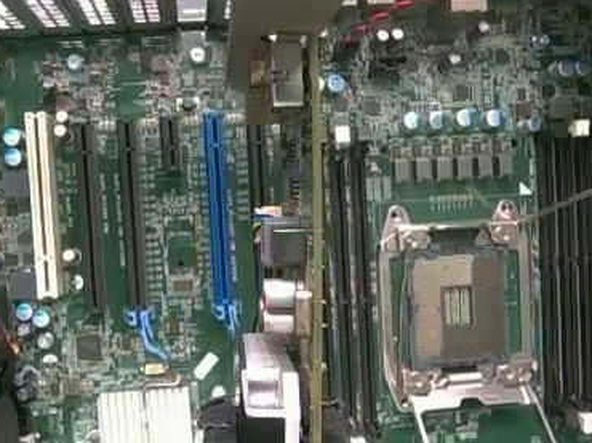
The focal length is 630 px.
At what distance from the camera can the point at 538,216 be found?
329 mm

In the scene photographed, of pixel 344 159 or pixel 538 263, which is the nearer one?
pixel 344 159

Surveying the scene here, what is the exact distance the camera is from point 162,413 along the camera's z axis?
29.8 cm

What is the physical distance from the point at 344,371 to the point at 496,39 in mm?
182

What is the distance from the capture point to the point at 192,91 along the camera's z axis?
303mm

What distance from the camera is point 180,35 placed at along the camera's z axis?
0.301m

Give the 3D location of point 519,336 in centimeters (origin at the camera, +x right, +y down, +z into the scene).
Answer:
(11.2, 5.8, 32.9)

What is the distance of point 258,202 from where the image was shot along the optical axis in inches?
11.98

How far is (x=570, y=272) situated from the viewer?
331 millimetres

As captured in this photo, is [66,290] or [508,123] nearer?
[66,290]

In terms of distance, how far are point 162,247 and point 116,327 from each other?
0.147 feet

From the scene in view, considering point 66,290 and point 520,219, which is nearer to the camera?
point 66,290

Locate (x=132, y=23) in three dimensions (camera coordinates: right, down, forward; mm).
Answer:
(-76, -91, 285)

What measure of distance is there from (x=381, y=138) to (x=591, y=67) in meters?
0.110

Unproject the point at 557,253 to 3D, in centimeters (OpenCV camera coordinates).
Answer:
(13.1, 1.6, 33.1)

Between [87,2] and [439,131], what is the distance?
17.6cm

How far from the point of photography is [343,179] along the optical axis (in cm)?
31.1

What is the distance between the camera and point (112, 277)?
29.7 cm

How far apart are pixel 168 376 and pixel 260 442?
18.7 centimetres

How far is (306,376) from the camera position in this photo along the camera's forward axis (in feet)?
0.446

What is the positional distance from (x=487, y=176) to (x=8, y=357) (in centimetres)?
23.8
